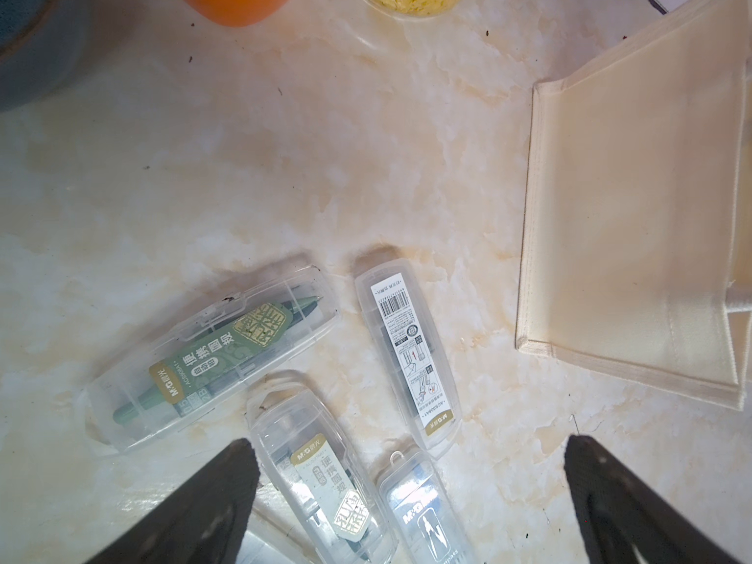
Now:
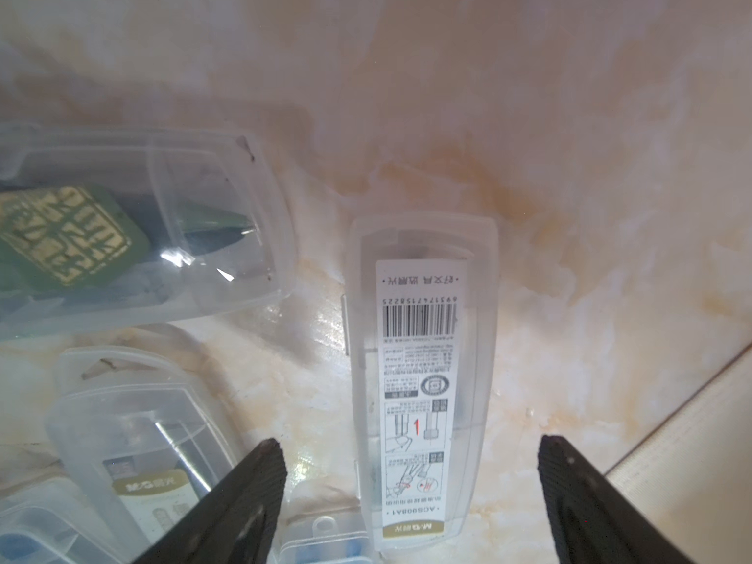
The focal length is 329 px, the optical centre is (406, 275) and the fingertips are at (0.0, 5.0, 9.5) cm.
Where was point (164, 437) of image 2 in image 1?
[307, 417]
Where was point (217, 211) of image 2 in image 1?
[308, 297]
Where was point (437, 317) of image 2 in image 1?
[400, 299]
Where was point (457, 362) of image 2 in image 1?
[415, 315]
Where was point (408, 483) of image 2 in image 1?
[424, 391]
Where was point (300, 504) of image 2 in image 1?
[378, 461]
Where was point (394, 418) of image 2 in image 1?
[403, 355]
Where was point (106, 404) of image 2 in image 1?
[272, 417]
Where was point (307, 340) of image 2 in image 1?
[351, 348]
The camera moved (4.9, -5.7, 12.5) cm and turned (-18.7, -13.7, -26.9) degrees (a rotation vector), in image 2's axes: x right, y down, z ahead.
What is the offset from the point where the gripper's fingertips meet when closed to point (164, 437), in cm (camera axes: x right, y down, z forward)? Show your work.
In image 1: (307, 417)
Lens distortion: small
Without the rotation = (307, 417) rotated by (18.7, 13.7, 26.9) degrees = (366, 266)
Parallax in x = 366 - 164 = 202 px
Pixels from centre = 366 - 406 = -40 px
Depth = (focal length · move right - pixels from centre · move ahead) / parallax = (329 · 4.9 - (-40) · 12.5) / 202 = (1612.1 - (-500)) / 202 = 2112.1 / 202 = 10.5 cm
Right of the camera ≈ -7.8 cm
Down from the camera ≈ 4.8 cm
Offset = (right, down, depth) - fingertips = (-7.8, 4.8, 10.5) - (0.0, 5.0, 9.5) = (-7.8, -0.2, 1.0) cm
Between the fingers? no
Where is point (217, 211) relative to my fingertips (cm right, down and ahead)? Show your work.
In image 1: (308, 297)
Lens distortion: small
Without the rotation = (308, 297) rotated by (18.7, 13.7, 26.9) degrees = (411, 163)
Parallax in x = 411 - 217 = 194 px
Pixels from centre = 411 - 406 = 5 px
Depth = (focal length · move right - pixels from centre · move ahead) / parallax = (329 · 4.9 - 5 · 12.5) / 194 = (1612.1 - 62.5) / 194 = 1549.6 / 194 = 8.0 cm
Right of the camera = (x - centre x) · depth / focal length = (217 - 406) · 8.0 / 329 = -4.6 cm
Down from the camera = (y - centre y) · depth / focal length = (211 - 275) · 8.0 / 329 = -1.6 cm
Offset = (right, down, depth) - fingertips = (-4.6, -1.6, 8.0) - (0.0, 5.0, 9.5) = (-4.6, -6.6, -1.5) cm
Between the fingers? no
